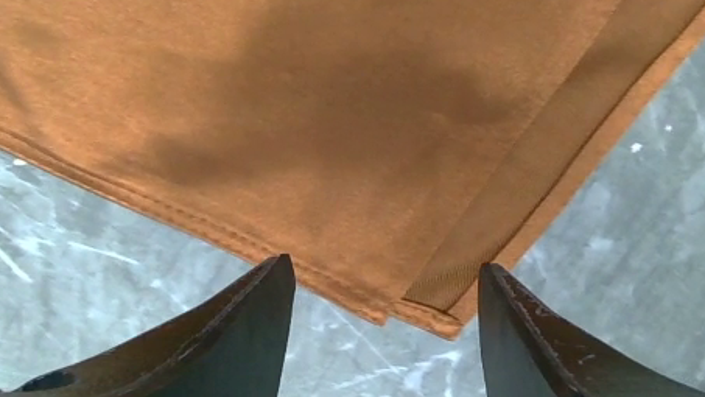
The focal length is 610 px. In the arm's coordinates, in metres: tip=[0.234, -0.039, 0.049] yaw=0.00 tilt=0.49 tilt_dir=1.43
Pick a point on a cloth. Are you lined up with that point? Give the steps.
Cloth: pixel (350, 49)
Going straight down, the gripper lands at: (380, 208)
Offset right in the picture ≈ -0.008 m
Offset up in the picture ≈ 0.049 m
Picture right, in the arm's axes = (cos(yaw), sin(yaw)) = (cos(0.00), sin(0.00)) = (1.000, 0.000)
Picture up, in the arm's axes = (-sin(yaw), cos(yaw)) = (0.000, 1.000)
Move = offset right · picture right + offset up · picture up = -0.008 · (1.000, 0.000) + 0.049 · (0.000, 1.000) = (-0.008, 0.049) m
New position = tip + move = (0.234, -0.039) + (-0.008, 0.049) = (0.226, 0.010) m
Length of the move = √((-0.008)² + 0.049²) = 0.050 m
Lined up (within 0.02 m)? 0.050 ≥ 0.02, so no
